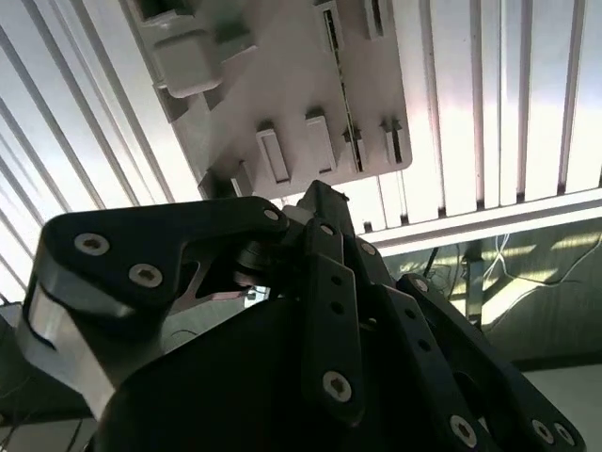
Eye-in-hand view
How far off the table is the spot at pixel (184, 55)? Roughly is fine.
14 centimeters
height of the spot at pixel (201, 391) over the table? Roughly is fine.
31 centimeters
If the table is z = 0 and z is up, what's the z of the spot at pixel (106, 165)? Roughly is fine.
0 centimeters
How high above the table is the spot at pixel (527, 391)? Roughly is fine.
29 centimeters
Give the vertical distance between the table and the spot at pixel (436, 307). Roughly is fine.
26 centimeters
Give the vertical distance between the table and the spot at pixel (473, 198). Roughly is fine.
0 centimeters
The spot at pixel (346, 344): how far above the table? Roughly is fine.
30 centimeters
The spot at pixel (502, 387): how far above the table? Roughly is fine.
29 centimeters
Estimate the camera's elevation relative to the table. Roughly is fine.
35 centimeters
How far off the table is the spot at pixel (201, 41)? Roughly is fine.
14 centimeters
